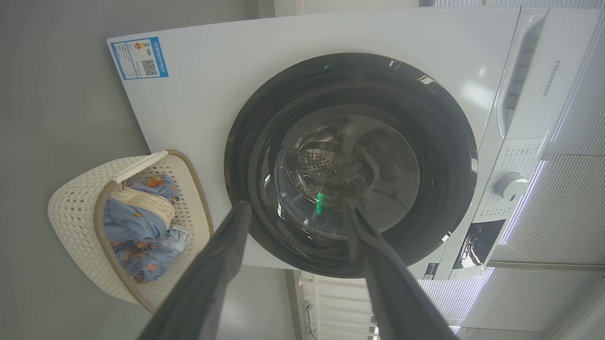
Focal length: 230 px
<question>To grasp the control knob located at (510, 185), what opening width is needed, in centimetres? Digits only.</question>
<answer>5.4</answer>
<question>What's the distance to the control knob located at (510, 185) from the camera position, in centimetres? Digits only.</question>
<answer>43.1</answer>
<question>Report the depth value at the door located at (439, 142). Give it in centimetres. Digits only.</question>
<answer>39.4</answer>
